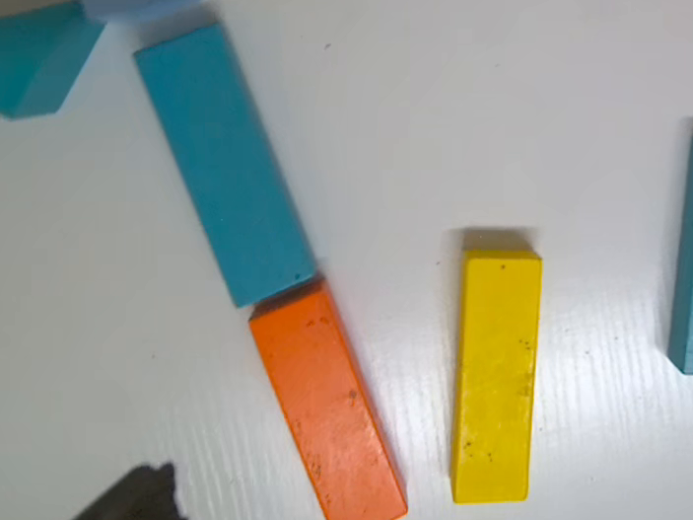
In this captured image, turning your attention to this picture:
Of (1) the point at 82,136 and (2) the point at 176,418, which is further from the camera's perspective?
(2) the point at 176,418

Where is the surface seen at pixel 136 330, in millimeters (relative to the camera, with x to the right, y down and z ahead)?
(-72, 21, 275)

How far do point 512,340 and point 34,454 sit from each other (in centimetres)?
17.7

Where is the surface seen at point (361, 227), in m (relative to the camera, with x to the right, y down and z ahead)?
(0.008, -0.012, 0.261)

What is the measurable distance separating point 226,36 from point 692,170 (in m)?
0.186

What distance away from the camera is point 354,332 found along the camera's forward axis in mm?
271

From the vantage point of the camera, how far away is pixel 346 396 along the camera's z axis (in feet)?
0.861

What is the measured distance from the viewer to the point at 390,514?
0.274 m

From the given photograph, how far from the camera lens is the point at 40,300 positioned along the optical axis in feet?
0.897

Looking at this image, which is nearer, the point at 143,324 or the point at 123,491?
the point at 123,491

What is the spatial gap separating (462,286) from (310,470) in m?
0.083

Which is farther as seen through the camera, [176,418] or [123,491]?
[176,418]

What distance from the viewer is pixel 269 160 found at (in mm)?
242

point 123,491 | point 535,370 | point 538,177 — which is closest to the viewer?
point 123,491

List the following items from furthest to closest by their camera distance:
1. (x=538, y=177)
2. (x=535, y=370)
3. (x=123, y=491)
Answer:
(x=535, y=370)
(x=538, y=177)
(x=123, y=491)

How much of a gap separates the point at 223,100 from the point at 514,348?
136 mm

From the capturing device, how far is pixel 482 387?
0.260 meters

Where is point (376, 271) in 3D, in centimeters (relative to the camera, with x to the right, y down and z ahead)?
(1.4, 0.3, 26.5)

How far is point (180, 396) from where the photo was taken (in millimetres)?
280

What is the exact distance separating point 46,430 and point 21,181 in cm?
8.5

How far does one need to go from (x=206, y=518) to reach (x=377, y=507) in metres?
0.066

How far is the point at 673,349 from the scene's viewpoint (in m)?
0.262

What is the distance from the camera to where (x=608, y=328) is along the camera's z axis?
10.51 inches
